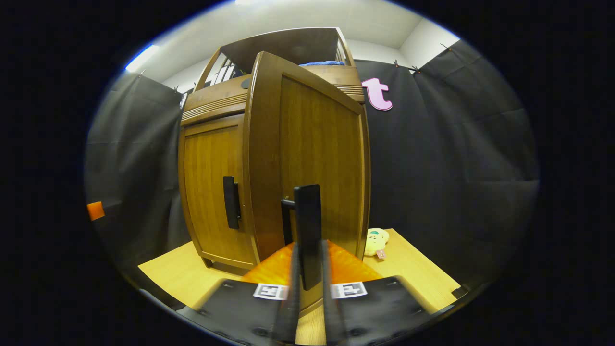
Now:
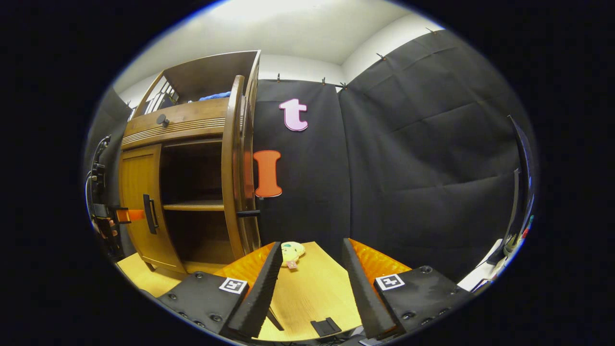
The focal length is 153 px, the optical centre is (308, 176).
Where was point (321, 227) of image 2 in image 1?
[406, 213]
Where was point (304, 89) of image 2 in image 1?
[380, 69]
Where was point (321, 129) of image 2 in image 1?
[405, 111]
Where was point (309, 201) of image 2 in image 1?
[395, 186]
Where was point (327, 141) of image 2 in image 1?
[412, 123]
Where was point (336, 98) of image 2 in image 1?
[413, 81]
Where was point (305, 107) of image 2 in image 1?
[387, 87]
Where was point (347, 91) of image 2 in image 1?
[421, 75]
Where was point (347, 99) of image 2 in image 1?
[423, 83]
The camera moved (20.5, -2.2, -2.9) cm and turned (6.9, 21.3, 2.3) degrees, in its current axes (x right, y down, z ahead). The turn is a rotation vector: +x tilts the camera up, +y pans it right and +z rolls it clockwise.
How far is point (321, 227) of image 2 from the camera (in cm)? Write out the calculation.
In image 1: (406, 213)
Lens distortion: too large to triangulate
Depth ≈ 103.3 cm
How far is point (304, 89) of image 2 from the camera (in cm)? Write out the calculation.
In image 1: (380, 69)
Lens distortion: too large to triangulate
Depth ≈ 110.1 cm
